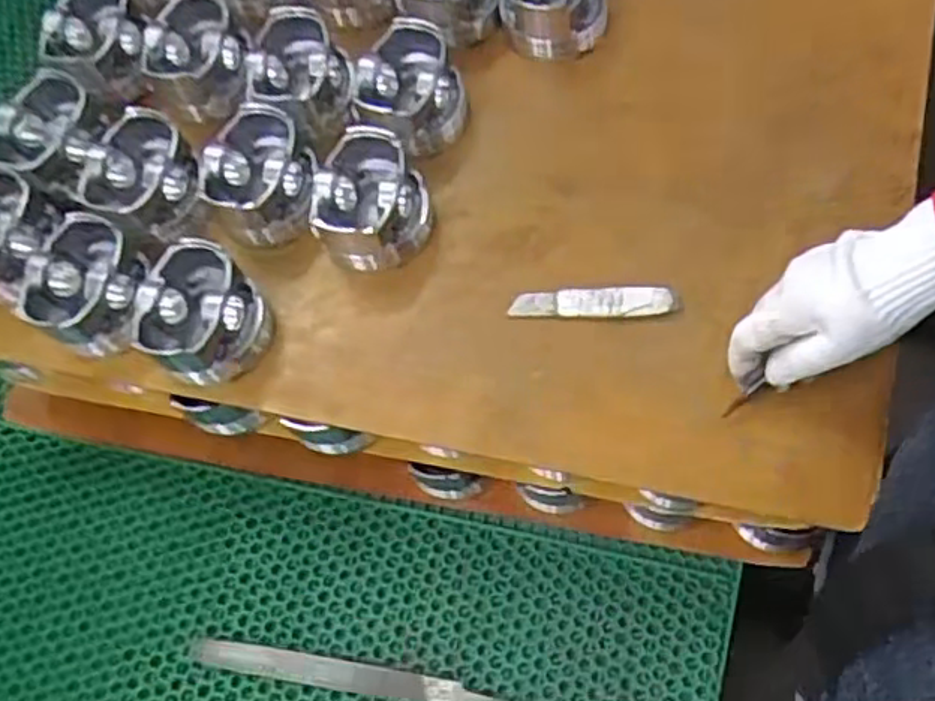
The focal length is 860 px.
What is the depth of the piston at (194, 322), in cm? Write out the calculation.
Edges: (202, 239), (202, 386)
Real size across the line of sight ≈ 9.6 cm
Size in the image = 386 - 239 = 147 px
Depth = focal length × real size / size in the image = 860 × 9.6 / 147 = 56.2 cm
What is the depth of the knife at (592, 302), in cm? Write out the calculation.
Edges: (510, 303), (678, 302)
Real size across the line of sight ≈ 11.3 cm
Size in the image = √((678 - 510)² + (303 - 302)²) = 168 px
Depth = focal length × real size / size in the image = 860 × 11.3 / 168 = 57.8 cm
